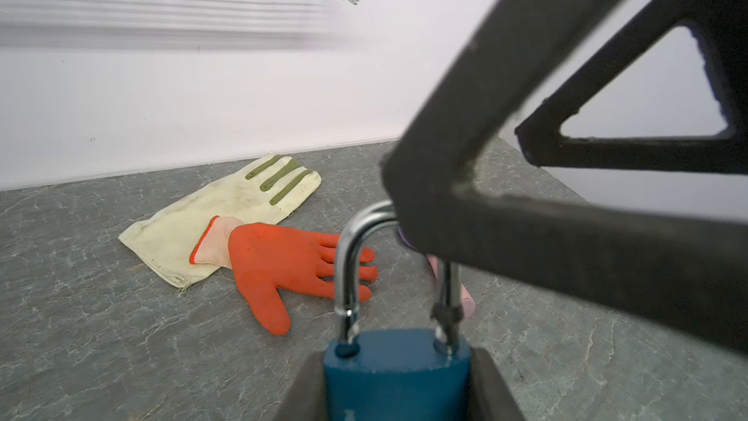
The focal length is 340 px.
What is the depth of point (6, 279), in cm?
35.3
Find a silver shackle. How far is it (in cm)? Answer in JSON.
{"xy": [376, 217], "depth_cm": 8.5}
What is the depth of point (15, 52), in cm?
42.2
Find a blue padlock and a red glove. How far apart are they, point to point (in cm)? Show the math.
Blue padlock: at (396, 374), depth ≈ 8.2 cm
Red glove: at (279, 257), depth ≈ 39.3 cm
Difference in the image plane ≈ 13.7 cm
Depth difference = 39.3 - 8.2 = 31.1 cm
Straight-line distance = sqrt(difference in the image plane^2 + depth difference^2) = sqrt(13.7^2 + 31.1^2) = 34.0 cm
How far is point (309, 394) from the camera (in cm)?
7.6
